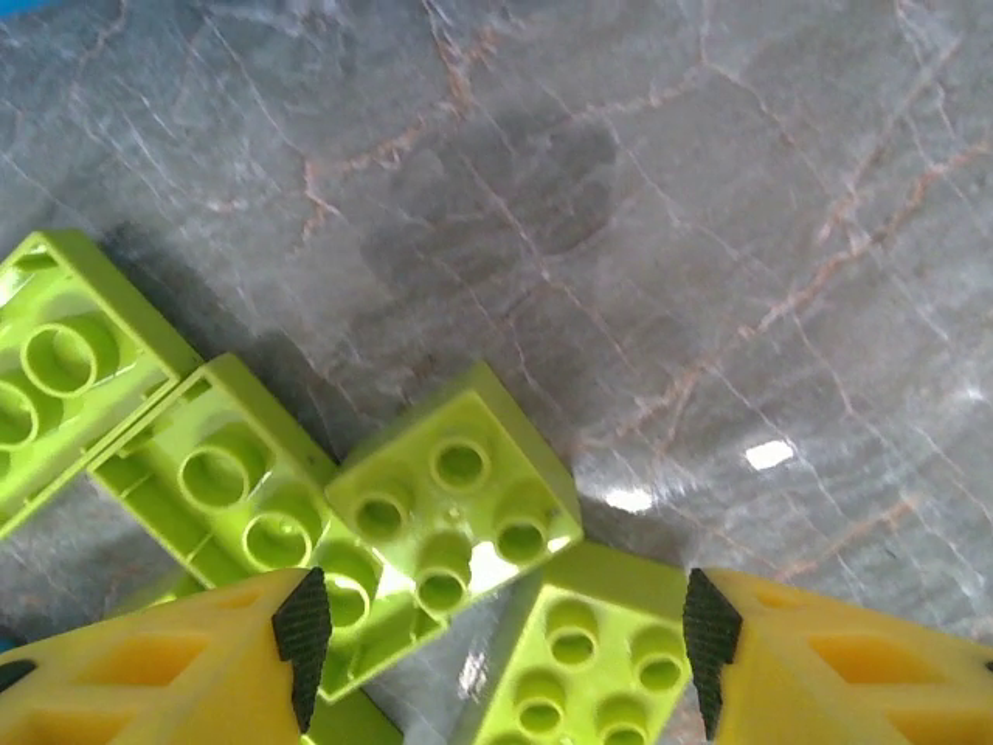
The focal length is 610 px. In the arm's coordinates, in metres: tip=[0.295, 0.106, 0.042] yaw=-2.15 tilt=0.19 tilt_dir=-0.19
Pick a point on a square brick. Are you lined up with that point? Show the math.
Square brick: pixel (452, 505)
Where the gripper would land: (509, 554)
Gap right in the picture ≈ -0.010 m
Gap up in the picture ≈ 0.009 m
Picture right, in the arm's axes = (cos(yaw), sin(yaw)) = (cos(-2.15), sin(-2.15)) = (-0.547, -0.837)
Picture up, in the arm's axes = (-sin(yaw), cos(yaw)) = (0.837, -0.547)
Move = gap right × picture right + gap up × picture up = -0.010 × (-0.547, -0.837) + 0.009 × (0.837, -0.547) = (0.013, 0.003) m
Target = tip + move = (0.295, 0.106) + (0.013, 0.003) = (0.308, 0.109) m
Length of the move = √(0.013² + 0.003²) = 0.013 m
Lined up (within 0.02 m)? 0.013 < 0.02, so yes
